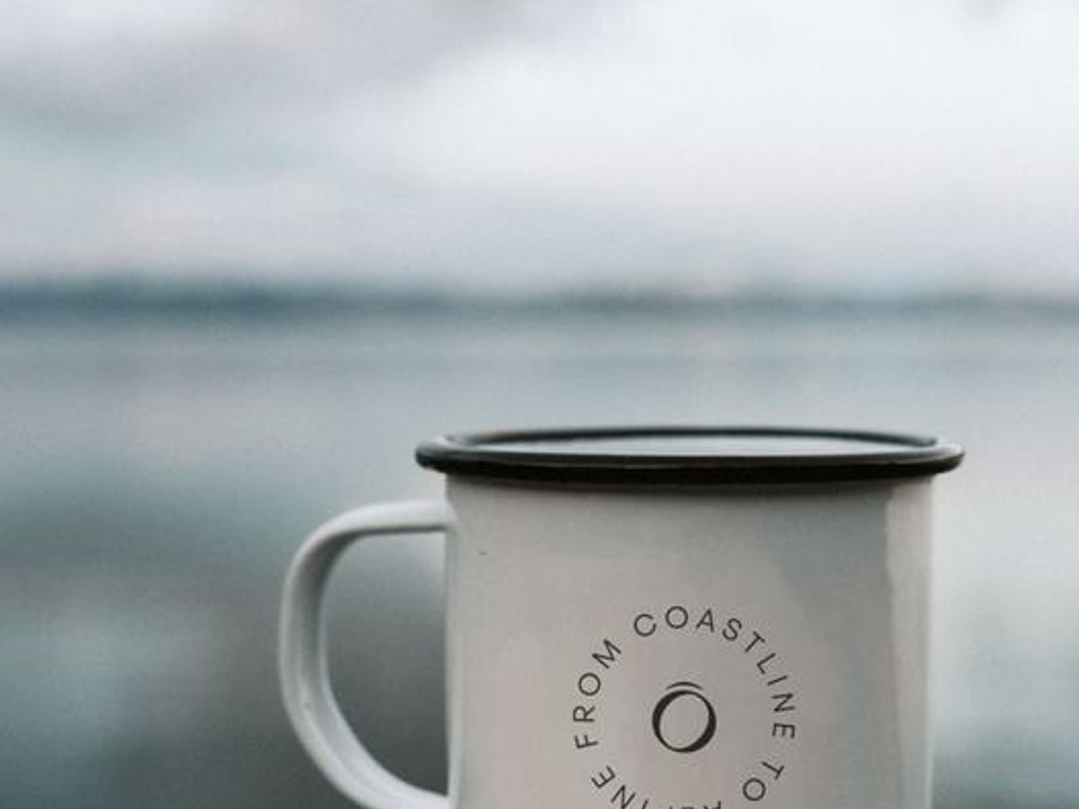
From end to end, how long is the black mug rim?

89 mm

